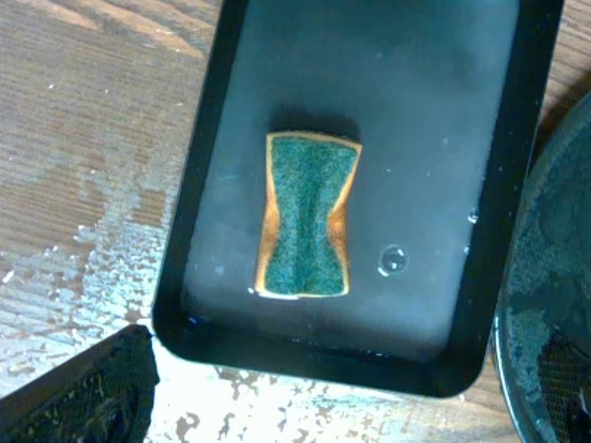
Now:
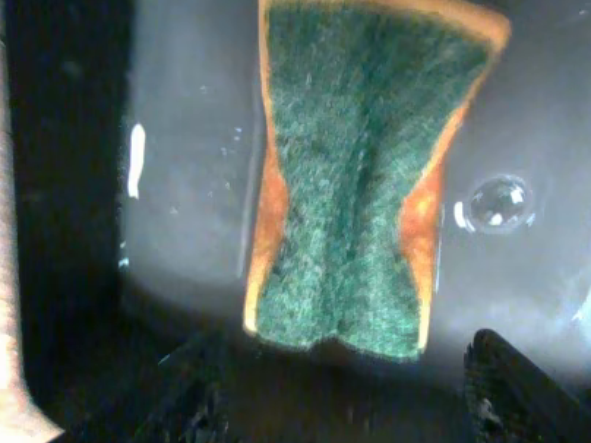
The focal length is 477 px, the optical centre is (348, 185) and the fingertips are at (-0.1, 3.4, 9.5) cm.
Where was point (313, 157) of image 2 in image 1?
[290, 196]
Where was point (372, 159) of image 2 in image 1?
[315, 197]
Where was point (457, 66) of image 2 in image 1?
[344, 157]
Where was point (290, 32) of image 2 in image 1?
[280, 148]
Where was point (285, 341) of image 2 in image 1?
[280, 293]
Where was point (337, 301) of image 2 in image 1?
[302, 273]
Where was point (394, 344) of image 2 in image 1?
[332, 288]
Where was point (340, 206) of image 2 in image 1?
[302, 218]
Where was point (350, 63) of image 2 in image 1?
[303, 159]
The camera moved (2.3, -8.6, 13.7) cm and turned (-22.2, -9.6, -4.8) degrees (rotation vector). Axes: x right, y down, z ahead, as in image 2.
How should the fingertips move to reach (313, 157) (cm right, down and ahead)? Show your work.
Same point in image 1: (290, 196)
Lens distortion: small
Without the rotation = (290, 196) rotated by (22.2, 9.6, 4.8) degrees = (377, 2)
Parallax in y = 2 - 157 = -155 px
Pixels from centre = 2 - 185 = -183 px
Depth = (focal length * move down - pixels from centre * move ahead) / parallax = (477 * (-8.6) - (-183) * 13.7) / (-155) = (-4102.2 - (-2507.1)) / (-155) = -1595.1 / (-155) = 10.3 cm
Right of the camera = (x - centre x) * depth / focal length = (313 - 348) * 10.3 / 477 = -0.8 cm
Down from the camera = (y - centre y) * depth / focal length = (157 - 185) * 10.3 / 477 = -0.6 cm
Offset = (right, down, depth) - fingertips = (-0.8, -0.6, 10.3) - (-0.1, 3.4, 9.5) = (-0.7, -4.0, 0.8) cm
Between the fingers? no
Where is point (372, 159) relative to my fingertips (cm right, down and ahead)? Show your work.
Same point in image 1: (315, 197)
Lens distortion: small
Without the rotation = (315, 197) rotated by (22.2, 9.6, 4.8) degrees = (404, 4)
Parallax in y = 4 - 159 = -155 px
Pixels from centre = 4 - 185 = -181 px
Depth = (focal length * move down - pixels from centre * move ahead) / parallax = (477 * (-8.6) - (-181) * 13.7) / (-155) = (-4102.2 - (-2479.7)) / (-155) = -1622.5 / (-155) = 10.5 cm
Right of the camera = (x - centre x) * depth / focal length = (372 - 348) * 10.5 / 477 = 0.5 cm
Down from the camera = (y - centre y) * depth / focal length = (159 - 185) * 10.5 / 477 = -0.6 cm
Offset = (right, down, depth) - fingertips = (0.5, -0.6, 10.5) - (-0.1, 3.4, 9.5) = (0.6, -4.0, 1.0) cm
Between the fingers? no
